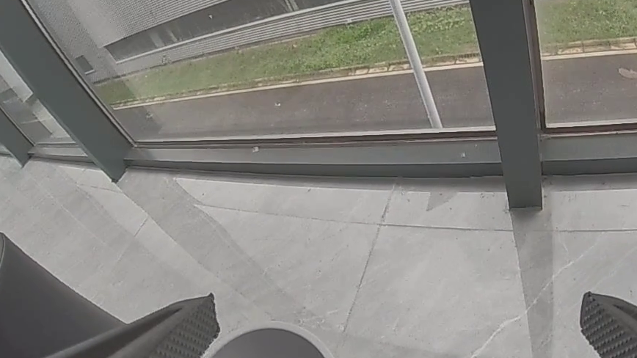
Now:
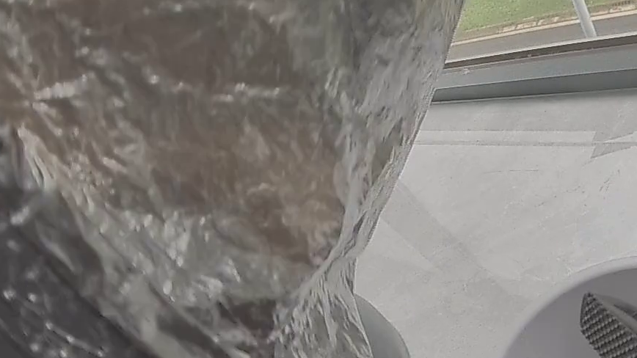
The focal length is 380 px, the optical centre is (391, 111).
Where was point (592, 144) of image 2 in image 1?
[335, 222]
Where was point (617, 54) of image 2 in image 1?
[365, 149]
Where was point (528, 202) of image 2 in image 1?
[281, 265]
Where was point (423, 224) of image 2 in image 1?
[207, 279]
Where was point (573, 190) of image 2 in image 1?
[314, 258]
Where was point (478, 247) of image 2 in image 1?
[242, 299]
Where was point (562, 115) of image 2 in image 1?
[320, 195]
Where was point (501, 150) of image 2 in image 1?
[271, 221]
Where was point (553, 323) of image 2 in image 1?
[235, 357]
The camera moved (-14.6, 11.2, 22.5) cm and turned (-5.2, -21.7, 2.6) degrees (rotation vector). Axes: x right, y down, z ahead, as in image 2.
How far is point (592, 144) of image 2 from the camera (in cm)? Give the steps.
Match in image 1: (335, 222)
Lens distortion: too large to triangulate
Depth ≈ 61.3 cm
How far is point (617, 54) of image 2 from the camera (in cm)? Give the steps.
Match in image 1: (365, 149)
Lens distortion: too large to triangulate
Depth ≈ 65.2 cm
